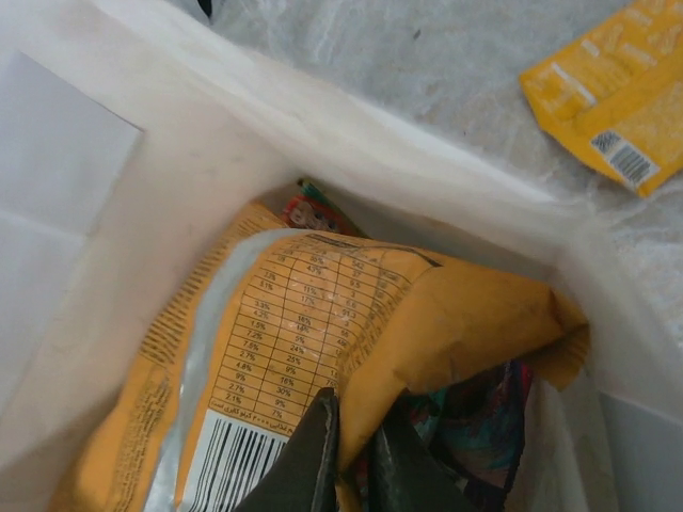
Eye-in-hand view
hand-cam up/down offset from the tool axis to the orange-yellow packet at (605, 95) (centimeters; count up as positive) ... 5
distance from camera to the orange-yellow packet at (605, 95) (centimeters) ... 29
the orange-yellow packet at (605, 95) left or right of hand ... right
